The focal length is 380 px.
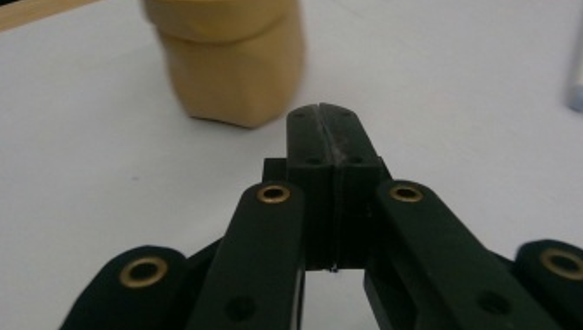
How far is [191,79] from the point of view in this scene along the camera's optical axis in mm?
184

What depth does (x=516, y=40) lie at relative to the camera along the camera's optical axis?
0.796ft

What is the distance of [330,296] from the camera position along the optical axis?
148 millimetres

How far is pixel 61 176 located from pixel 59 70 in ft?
0.323

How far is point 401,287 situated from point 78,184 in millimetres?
175

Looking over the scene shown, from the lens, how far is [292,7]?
0.176 meters

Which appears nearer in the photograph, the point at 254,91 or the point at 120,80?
the point at 254,91

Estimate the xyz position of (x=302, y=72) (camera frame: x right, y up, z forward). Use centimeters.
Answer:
(0.7, 5.5, 22.1)

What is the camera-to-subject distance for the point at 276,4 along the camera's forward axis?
160mm

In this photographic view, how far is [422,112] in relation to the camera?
20.7cm

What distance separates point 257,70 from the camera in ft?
0.582

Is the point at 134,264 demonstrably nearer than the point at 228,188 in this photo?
Yes

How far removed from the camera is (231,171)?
0.624 feet

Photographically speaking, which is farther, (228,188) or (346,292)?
(228,188)

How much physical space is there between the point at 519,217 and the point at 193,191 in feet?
0.491

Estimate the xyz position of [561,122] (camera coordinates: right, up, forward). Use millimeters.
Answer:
(144, 23, 196)

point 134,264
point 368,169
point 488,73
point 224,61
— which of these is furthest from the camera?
point 488,73

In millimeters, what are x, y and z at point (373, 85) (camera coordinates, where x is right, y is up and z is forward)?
(49, 47, 223)

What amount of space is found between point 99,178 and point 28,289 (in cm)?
5.8

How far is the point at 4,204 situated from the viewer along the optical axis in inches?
7.37

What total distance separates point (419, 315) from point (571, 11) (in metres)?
0.298

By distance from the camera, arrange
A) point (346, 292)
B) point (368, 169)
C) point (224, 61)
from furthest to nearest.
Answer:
point (224, 61) > point (346, 292) > point (368, 169)

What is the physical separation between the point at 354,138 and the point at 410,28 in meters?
0.194
